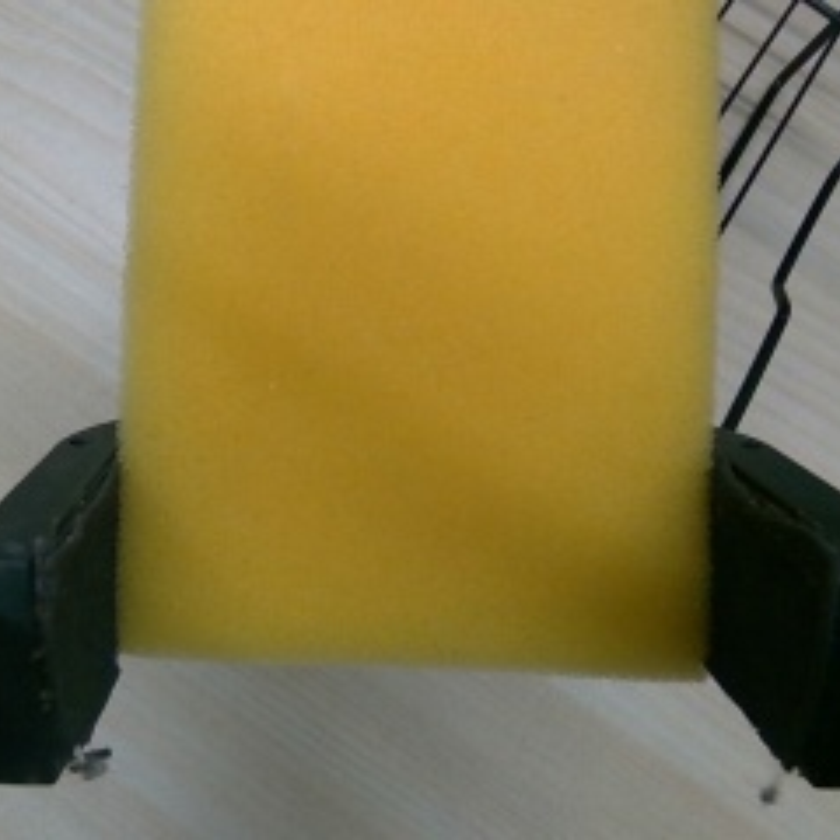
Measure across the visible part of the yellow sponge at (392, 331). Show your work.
True size: about 6.4 cm
Edges: (129, 326), (709, 338)
Size in pixels = sqrt((709 - 129)^2 + (338 - 326)^2) = 580 px
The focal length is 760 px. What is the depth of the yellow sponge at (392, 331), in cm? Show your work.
Depth = focal length * true size / size in pixels = 760 * 6.4 / 580 = 8.4 cm
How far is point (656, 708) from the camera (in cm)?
21.0
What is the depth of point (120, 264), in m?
0.23
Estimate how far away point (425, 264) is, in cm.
8.4
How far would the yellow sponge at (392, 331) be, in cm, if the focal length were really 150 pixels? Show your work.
Depth = focal length * true size / size in pixels = 150 * 6.4 / 580 = 1.7 cm
